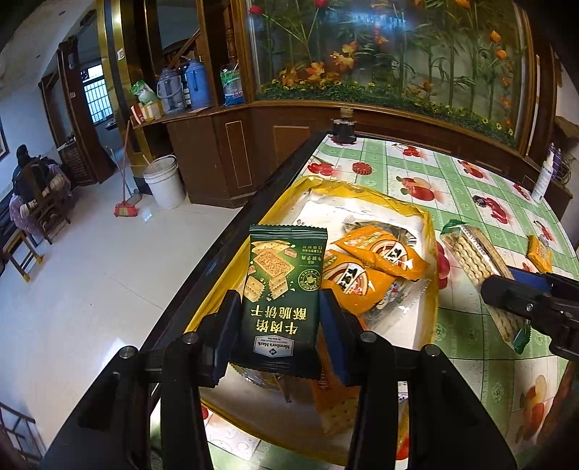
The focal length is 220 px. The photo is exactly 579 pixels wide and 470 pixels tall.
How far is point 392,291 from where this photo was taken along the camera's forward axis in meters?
0.169

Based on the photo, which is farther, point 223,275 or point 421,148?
point 421,148

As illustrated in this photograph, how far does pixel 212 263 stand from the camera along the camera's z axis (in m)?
0.262

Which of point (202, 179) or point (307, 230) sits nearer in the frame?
point (307, 230)

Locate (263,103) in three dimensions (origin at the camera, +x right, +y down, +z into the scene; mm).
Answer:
(-86, -777, 1136)

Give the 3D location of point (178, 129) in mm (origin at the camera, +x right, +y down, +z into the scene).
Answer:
(-672, -721, 1270)

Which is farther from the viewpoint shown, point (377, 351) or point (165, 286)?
point (165, 286)

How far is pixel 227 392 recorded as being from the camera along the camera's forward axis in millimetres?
150

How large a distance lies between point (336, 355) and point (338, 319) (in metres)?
0.017

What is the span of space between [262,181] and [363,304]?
1.514 meters

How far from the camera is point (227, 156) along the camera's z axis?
1358mm

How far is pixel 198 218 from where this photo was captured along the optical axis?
62.20 inches

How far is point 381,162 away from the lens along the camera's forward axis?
430mm

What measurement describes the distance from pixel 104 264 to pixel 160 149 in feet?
3.521

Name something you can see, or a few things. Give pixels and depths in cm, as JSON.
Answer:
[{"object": "dark green biscuit packet", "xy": [284, 297], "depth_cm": 12.0}, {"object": "fruit-print tablecloth", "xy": [467, 203], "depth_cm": 31.3}, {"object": "yellow tray", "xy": [431, 231], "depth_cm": 22.1}]

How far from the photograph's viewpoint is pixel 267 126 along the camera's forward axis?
1245 mm

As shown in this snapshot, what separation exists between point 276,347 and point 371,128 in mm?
1241

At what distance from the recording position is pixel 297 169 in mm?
407
